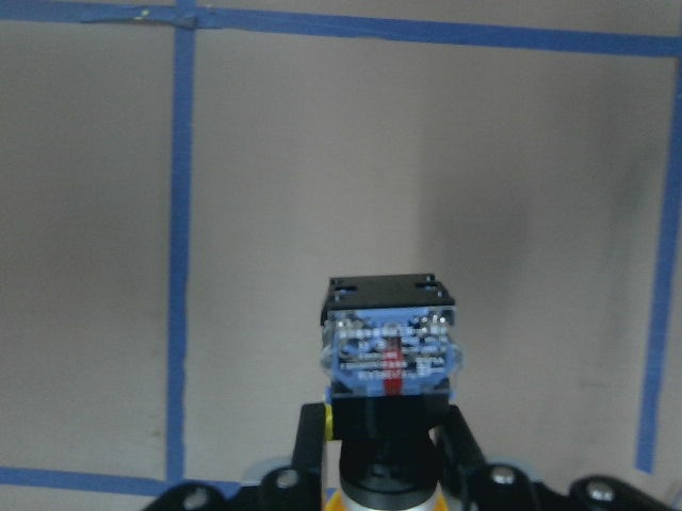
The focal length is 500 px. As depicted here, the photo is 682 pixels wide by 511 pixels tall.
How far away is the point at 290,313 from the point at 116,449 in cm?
11.6

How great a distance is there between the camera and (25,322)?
0.250 m

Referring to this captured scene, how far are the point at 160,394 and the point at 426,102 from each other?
0.197m

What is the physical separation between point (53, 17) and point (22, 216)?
3.84 inches

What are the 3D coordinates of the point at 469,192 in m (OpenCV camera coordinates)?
(0.062, -0.032, 0.241)

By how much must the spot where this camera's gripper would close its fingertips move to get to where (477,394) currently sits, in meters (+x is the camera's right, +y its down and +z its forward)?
(0.056, 0.012, 0.090)

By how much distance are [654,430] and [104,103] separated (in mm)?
320

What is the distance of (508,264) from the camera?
9.61 inches

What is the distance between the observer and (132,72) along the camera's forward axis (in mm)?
238

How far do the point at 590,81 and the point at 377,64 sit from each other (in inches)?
4.02

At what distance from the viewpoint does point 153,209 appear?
244 millimetres

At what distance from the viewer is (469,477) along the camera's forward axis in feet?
0.382

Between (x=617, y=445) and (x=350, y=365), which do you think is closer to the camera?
(x=350, y=365)

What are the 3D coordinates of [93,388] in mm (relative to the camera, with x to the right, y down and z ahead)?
(-127, 67, 252)

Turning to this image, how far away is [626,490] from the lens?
10.4 centimetres

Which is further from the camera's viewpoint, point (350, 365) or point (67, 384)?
point (67, 384)

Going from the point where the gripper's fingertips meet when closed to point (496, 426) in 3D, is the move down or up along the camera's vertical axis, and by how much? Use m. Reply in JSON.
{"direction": "down", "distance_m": 0.028}

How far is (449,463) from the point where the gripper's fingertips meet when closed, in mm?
32

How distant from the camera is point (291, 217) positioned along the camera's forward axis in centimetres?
24.3

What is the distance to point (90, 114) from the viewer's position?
24.0cm

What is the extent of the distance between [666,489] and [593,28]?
0.235 m

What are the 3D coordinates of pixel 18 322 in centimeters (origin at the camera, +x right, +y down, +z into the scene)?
(-16.4, 3.3, 25.0)

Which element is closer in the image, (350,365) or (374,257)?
(350,365)

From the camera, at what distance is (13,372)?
0.828 feet

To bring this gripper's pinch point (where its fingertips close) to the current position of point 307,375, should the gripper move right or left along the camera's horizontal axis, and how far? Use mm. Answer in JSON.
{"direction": "left", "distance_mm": 30}
